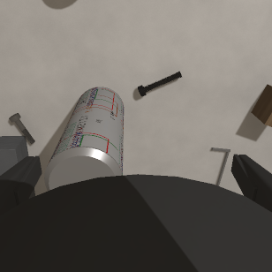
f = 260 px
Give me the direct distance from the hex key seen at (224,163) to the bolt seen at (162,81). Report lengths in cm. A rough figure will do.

About 14 cm apart.

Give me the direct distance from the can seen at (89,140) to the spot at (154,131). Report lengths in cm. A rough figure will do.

About 15 cm apart.

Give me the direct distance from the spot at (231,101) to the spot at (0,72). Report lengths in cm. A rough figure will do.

About 26 cm apart.

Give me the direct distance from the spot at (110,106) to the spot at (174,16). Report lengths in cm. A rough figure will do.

About 12 cm apart.

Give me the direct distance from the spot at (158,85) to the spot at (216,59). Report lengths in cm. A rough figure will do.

About 7 cm apart.

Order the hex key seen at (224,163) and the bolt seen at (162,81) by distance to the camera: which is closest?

Pretty sure it's the bolt.

